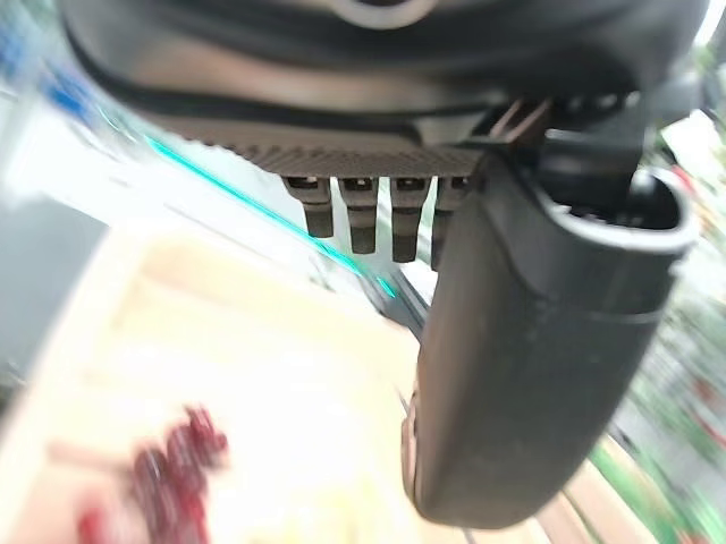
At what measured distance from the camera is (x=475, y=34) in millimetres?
44

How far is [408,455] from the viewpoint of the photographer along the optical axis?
0.10 m

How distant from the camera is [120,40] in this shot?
0.144ft

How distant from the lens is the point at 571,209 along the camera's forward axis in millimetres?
61

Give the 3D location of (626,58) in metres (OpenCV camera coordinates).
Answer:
(0.033, -0.030, 0.045)

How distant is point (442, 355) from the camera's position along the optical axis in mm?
83

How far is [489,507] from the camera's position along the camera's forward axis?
0.281ft

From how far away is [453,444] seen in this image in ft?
0.27

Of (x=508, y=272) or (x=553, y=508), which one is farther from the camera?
(x=553, y=508)

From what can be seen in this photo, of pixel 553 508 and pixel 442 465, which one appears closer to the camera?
pixel 442 465

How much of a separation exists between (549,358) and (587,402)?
0.041 feet

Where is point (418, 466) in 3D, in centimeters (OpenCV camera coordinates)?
(1.1, 5.1, 9.5)

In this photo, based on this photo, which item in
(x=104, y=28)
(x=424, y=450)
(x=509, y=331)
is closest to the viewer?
(x=104, y=28)

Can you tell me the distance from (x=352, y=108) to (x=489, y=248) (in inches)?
1.39

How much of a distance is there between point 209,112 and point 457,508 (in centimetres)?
10.3

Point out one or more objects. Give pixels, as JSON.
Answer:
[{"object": "purple grapes", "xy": [170, 475]}]

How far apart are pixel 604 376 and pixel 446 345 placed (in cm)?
3.2

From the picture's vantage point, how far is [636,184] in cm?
5.8
